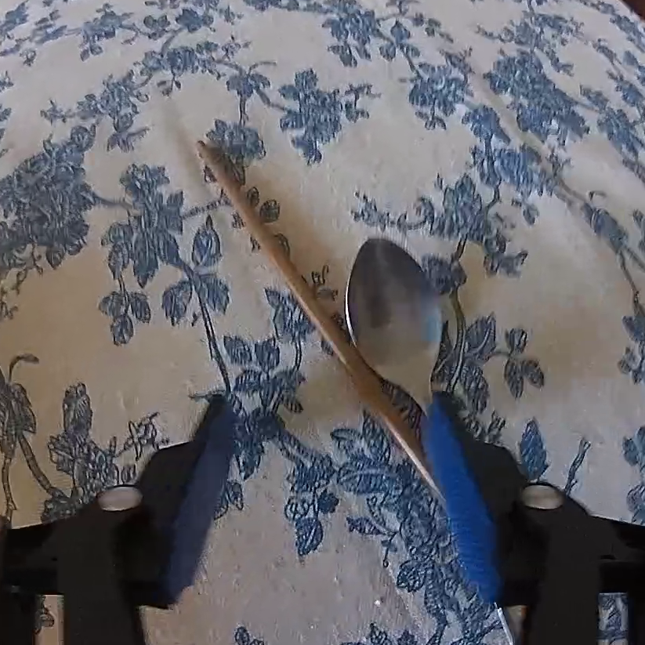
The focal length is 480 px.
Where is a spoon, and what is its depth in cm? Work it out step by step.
Pixel: (393, 318)
Edge pixels: (356, 253), (432, 376)
Size in the image = sqrt((432 - 356)^2 + (376 - 253)^2) = 145 px
Actual size ≈ 4.4 cm
Distance = focal length * actual size / size in the image = 480 * 4.4 / 145 = 14.6 cm
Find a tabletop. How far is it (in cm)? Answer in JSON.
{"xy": [607, 128], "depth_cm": 21.2}
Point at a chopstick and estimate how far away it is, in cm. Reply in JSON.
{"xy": [290, 277], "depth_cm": 15.4}
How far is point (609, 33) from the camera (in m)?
0.269
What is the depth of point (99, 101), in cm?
18.9
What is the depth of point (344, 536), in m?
0.119
